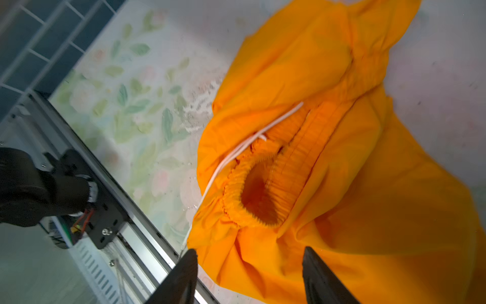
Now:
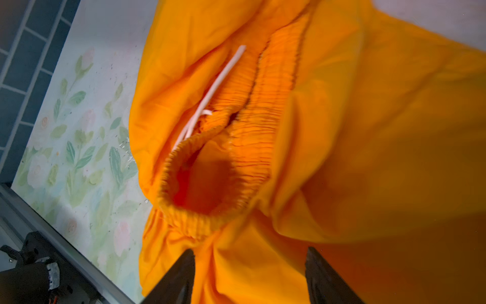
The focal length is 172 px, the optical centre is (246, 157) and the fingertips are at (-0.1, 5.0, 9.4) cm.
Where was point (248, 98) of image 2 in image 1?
[292, 137]
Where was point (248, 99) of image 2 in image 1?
[292, 138]
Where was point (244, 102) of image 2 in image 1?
[289, 140]
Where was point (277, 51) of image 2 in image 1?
[323, 114]
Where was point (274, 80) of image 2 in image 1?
[315, 134]
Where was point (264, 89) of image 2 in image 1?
[305, 136]
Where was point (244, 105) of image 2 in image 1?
[289, 142]
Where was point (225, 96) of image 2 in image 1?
[277, 130]
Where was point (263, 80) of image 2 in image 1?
[307, 130]
